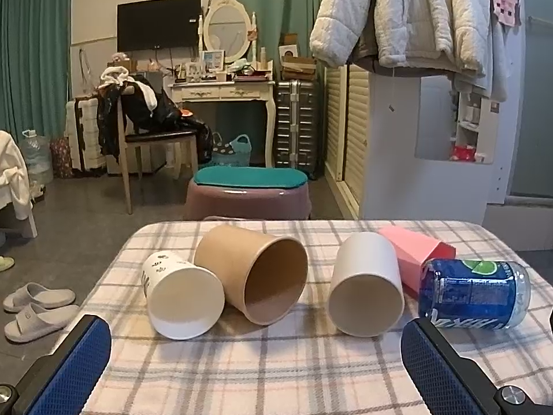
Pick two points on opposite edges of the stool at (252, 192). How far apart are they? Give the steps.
Real span ≈ 31.8 cm
Edges: (187, 192), (308, 192)
Span in the image = 308 − 187 = 121 px
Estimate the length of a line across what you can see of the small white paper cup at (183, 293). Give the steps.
Real span ≈ 7.1 cm
Edges: (145, 300), (223, 286)
Span in the image = √((223 − 145)² + (300 − 286)²) = 79 px
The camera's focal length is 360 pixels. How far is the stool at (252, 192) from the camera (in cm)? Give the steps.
Depth = focal length × real span ÷ span in the image = 360 × 31.8 ÷ 121 = 94.6 cm
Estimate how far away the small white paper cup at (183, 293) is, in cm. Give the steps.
Depth = focal length × real span ÷ span in the image = 360 × 7.1 ÷ 79 = 32.4 cm
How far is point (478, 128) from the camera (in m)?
1.398
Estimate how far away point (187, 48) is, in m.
2.626
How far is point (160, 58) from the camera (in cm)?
267.0
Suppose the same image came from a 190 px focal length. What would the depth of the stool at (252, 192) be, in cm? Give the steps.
Depth = focal length × real span ÷ span in the image = 190 × 31.8 ÷ 121 = 49.9 cm
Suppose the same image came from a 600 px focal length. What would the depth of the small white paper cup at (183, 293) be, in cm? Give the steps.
Depth = focal length × real span ÷ span in the image = 600 × 7.1 ÷ 79 = 53.9 cm
